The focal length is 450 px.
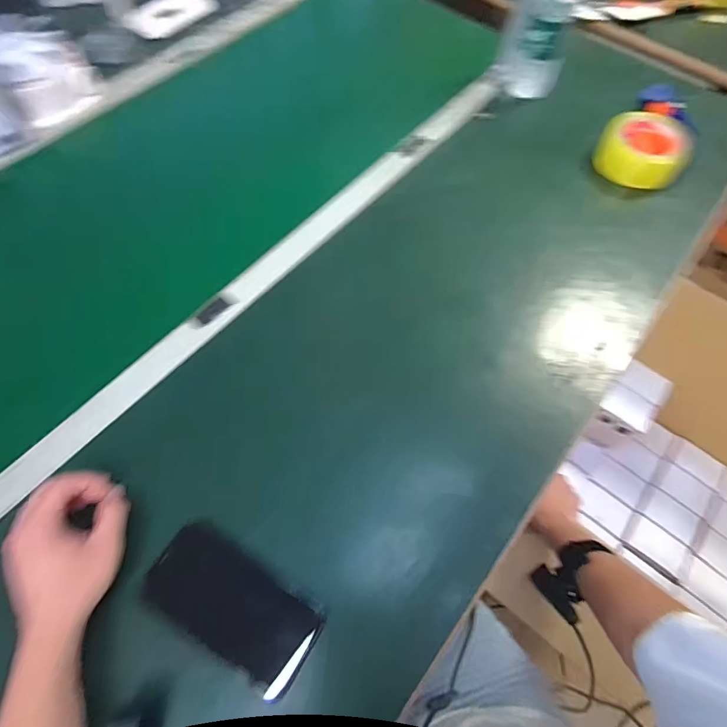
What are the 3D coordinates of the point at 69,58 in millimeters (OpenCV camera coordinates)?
(-432, -448, 660)

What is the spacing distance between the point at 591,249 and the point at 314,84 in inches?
32.85

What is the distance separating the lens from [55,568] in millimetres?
363

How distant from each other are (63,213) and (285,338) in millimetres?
501

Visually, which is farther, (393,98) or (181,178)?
(393,98)

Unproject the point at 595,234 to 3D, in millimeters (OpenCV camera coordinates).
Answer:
(330, -183, 638)

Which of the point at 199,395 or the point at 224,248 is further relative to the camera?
the point at 224,248

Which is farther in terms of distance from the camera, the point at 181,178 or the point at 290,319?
the point at 181,178

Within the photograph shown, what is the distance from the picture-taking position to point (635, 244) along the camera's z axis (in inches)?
24.52

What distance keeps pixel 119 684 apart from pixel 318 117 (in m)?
1.188

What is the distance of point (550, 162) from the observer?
688 mm

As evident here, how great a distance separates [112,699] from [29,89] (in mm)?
756

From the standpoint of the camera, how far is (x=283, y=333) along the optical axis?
56.5 centimetres

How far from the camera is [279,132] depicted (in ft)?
3.641

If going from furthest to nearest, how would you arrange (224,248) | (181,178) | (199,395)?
(224,248) → (181,178) → (199,395)

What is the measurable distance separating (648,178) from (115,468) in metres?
0.788

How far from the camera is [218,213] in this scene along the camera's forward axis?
107.5 cm

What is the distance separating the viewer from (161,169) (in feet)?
3.013

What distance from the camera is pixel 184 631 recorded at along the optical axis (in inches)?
16.06

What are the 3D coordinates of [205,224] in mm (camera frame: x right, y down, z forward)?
(-371, -327, 1055)

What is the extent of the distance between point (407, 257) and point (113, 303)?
2.275ft

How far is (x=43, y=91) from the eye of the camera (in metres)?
0.647

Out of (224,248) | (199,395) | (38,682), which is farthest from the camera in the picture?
(224,248)
